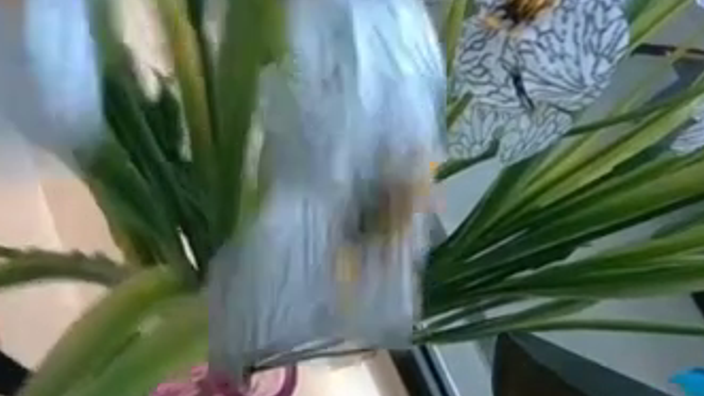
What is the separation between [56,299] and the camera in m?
0.33

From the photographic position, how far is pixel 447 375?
0.44 meters

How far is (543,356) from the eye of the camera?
98mm

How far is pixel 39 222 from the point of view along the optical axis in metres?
0.35

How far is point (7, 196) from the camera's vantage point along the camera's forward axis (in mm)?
344

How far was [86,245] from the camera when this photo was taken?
1.172ft

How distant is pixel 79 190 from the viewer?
372 millimetres
